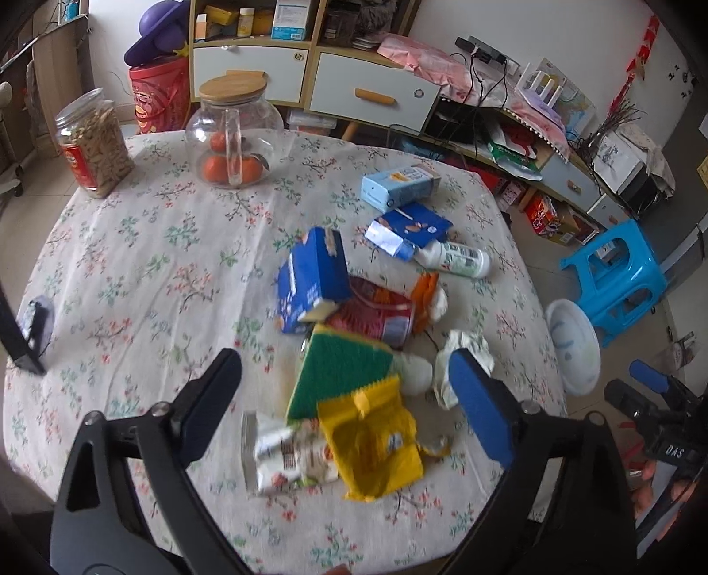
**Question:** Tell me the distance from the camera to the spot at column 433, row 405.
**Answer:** approximately 23.6 centimetres

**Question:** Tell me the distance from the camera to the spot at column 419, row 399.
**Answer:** approximately 23.8 centimetres

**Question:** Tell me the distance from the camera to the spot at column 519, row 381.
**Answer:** approximately 26.7 centimetres

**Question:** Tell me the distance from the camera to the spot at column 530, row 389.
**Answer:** approximately 26.4 centimetres

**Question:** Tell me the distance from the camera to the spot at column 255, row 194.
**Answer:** approximately 31.7 centimetres

